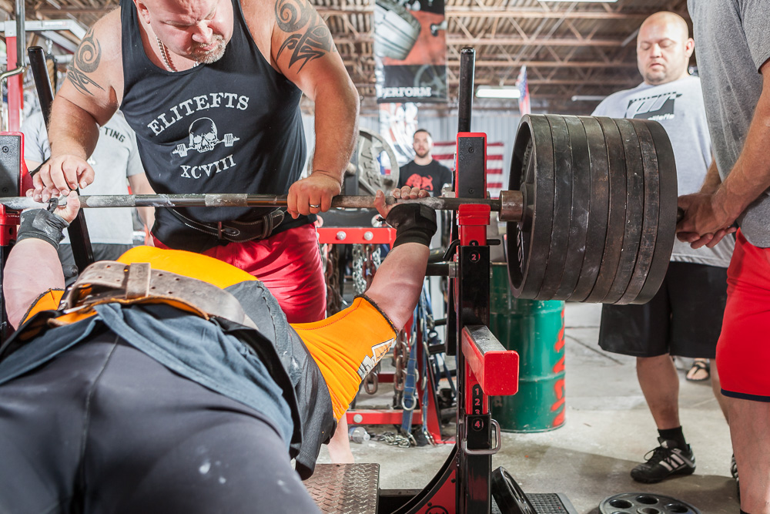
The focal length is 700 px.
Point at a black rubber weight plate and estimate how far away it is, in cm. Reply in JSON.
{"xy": [595, 209], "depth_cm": 164.5}
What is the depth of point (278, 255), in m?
2.05
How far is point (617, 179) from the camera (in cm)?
164.8
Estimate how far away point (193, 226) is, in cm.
203.2
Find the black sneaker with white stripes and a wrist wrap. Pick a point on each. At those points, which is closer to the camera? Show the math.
Black sneaker with white stripes: at (664, 463), depth ≈ 246.9 cm
Wrist wrap: at (412, 223), depth ≈ 171.6 cm
Comparison: 171.6 < 246.9
Closer: wrist wrap
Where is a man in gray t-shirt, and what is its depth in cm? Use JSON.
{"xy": [689, 267], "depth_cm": 243.6}
